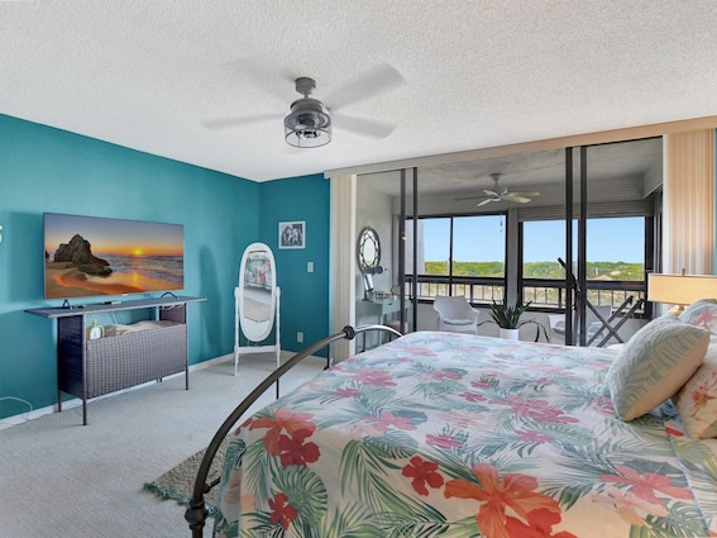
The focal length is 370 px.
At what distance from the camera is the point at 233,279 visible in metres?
4.69

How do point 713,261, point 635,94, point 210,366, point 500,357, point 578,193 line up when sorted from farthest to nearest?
point 210,366 > point 578,193 > point 713,261 > point 635,94 > point 500,357

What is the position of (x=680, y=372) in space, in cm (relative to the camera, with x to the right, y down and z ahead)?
(104, 34, 121)

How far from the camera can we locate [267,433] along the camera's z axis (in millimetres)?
1195

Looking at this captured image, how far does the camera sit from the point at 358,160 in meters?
4.01

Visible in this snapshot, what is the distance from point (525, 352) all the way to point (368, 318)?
297 cm

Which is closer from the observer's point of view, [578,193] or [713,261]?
[713,261]

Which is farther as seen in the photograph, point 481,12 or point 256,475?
point 481,12

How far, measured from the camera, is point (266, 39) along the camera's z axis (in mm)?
1813

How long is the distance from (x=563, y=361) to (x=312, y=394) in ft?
4.35

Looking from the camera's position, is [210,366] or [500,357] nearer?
[500,357]

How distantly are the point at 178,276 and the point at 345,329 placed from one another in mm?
2581

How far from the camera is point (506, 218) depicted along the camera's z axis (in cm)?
549

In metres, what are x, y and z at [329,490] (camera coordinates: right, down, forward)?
(-0.08, 0.64, 1.06)

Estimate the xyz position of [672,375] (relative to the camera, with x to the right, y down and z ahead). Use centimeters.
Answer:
(102, 34, 121)

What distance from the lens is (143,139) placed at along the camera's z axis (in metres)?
3.27

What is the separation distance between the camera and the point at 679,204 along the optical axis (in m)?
2.98

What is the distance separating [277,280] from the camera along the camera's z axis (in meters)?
4.96

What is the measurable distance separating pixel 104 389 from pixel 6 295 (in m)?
1.00

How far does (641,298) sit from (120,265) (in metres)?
4.87

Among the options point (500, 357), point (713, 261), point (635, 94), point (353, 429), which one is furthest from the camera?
point (713, 261)

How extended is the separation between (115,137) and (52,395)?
88.2 inches

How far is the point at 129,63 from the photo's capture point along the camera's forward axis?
2011 millimetres
